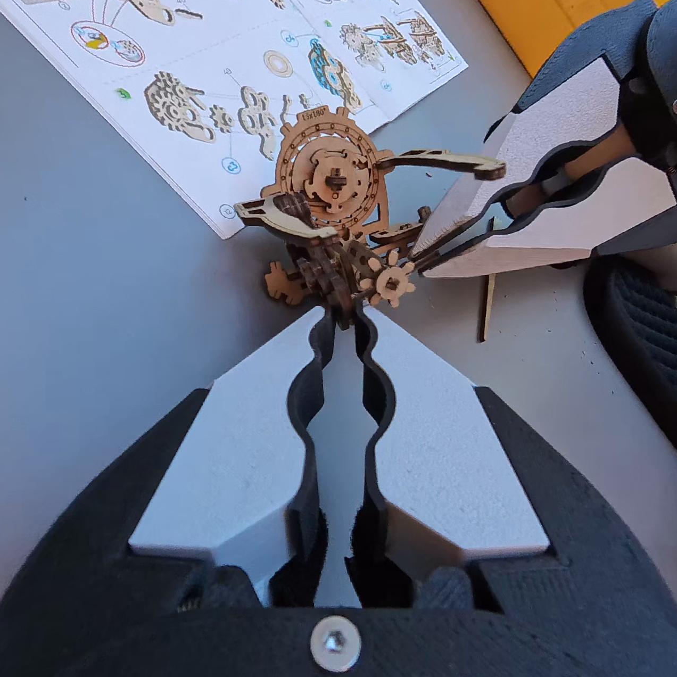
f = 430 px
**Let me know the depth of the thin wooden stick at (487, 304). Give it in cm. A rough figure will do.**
25 cm

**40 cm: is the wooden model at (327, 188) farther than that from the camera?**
Nope

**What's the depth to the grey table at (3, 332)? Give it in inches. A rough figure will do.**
5 in

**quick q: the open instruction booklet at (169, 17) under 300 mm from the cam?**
Yep

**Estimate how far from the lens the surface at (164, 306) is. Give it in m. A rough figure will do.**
0.15 m

